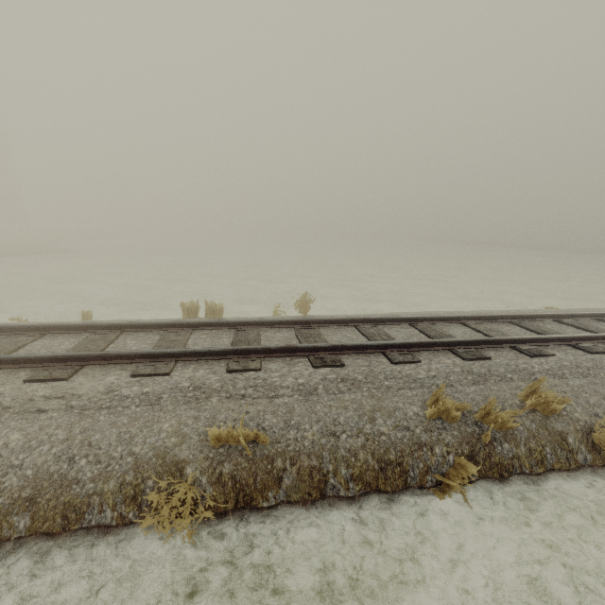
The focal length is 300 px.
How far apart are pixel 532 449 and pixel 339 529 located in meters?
2.77

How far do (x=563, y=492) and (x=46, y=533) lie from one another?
19.8 ft

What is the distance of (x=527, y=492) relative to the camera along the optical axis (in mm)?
3889

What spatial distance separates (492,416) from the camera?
3979 millimetres

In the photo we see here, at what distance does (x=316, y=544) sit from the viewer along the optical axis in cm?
335

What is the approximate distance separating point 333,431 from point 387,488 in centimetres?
88

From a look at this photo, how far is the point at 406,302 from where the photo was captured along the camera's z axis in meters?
15.1

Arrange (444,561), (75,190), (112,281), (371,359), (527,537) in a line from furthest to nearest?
(75,190)
(112,281)
(371,359)
(527,537)
(444,561)

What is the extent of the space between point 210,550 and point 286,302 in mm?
11630

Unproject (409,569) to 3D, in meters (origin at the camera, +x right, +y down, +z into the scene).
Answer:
(1.16, 2.90, 3.28)

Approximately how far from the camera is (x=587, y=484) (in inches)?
159

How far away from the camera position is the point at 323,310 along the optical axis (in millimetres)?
13266

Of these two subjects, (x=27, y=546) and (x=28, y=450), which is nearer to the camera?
(x=27, y=546)

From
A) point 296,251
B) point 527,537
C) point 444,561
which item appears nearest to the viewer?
point 444,561

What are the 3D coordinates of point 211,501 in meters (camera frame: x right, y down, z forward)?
(-0.93, 2.03, 3.08)

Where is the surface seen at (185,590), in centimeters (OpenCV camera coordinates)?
(-115, 284, 298)

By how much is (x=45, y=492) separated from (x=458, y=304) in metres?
15.9

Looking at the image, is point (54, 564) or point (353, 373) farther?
point (353, 373)

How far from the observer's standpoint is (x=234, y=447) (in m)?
3.56

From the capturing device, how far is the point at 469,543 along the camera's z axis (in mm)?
3535

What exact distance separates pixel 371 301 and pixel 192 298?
885 cm

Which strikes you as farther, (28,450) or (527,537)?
(527,537)
